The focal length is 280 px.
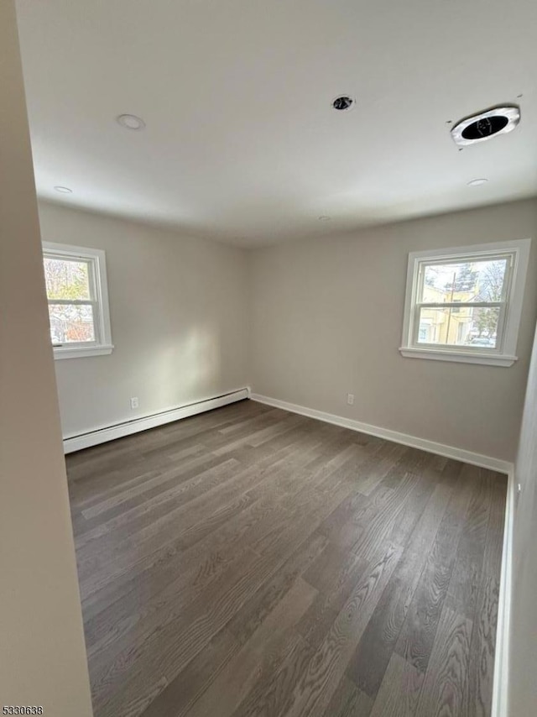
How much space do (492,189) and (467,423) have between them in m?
2.10

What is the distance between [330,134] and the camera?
158 cm

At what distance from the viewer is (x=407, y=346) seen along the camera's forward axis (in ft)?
10.5

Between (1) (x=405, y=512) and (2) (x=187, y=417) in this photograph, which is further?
(2) (x=187, y=417)

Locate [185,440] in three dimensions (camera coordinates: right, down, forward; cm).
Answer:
(-98, 96, 332)

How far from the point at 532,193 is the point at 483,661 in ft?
10.3

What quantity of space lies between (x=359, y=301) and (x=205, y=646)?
3290 mm

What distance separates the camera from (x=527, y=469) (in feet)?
5.15

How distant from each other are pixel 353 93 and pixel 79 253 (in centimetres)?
283

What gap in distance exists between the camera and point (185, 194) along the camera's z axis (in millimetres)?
2414

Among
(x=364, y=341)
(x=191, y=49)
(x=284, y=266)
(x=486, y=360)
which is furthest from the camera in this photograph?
(x=284, y=266)

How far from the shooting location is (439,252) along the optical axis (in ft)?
9.50

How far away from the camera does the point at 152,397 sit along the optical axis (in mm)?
3658

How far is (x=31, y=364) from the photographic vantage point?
62 cm

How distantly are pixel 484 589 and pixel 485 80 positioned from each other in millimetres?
2502

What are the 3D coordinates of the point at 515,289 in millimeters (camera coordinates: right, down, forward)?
(2194, -614, 2523)

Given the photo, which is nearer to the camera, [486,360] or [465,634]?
[465,634]

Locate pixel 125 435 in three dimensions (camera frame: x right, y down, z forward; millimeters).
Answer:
(-1710, 918, 3398)

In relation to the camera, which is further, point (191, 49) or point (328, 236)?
point (328, 236)

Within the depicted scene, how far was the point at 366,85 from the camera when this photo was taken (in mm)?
1254

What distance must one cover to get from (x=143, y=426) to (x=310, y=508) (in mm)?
2350

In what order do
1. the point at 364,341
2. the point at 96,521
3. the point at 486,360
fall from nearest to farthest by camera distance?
1. the point at 96,521
2. the point at 486,360
3. the point at 364,341

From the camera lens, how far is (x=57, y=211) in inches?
108
